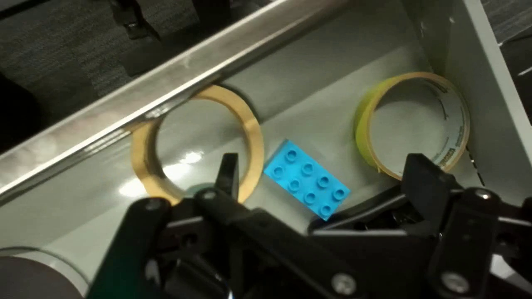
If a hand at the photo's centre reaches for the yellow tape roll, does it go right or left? right
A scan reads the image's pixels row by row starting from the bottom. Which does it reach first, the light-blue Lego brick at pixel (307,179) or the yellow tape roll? the light-blue Lego brick
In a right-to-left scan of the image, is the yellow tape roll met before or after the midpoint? before
